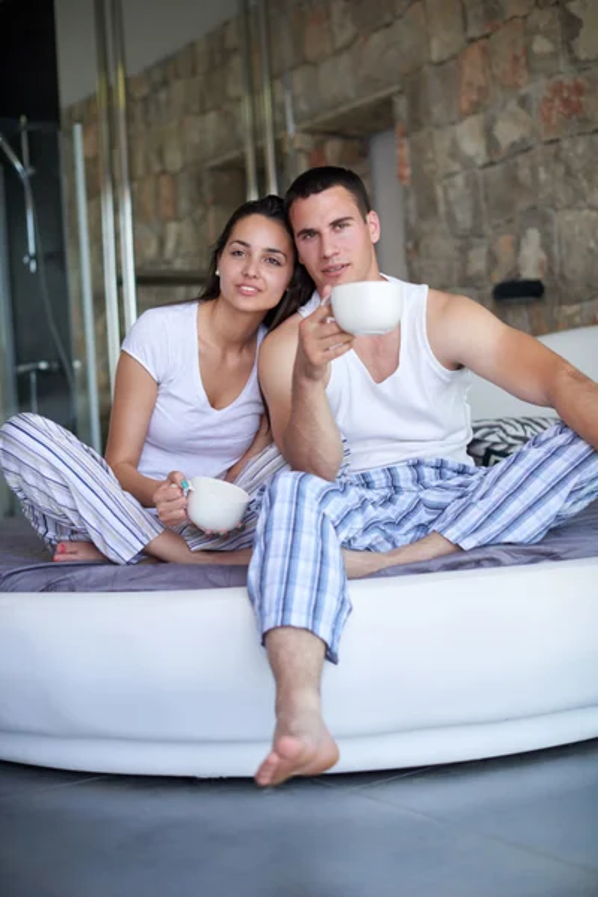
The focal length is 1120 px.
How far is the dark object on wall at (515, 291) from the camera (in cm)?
426.2
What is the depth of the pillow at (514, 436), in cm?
289.5
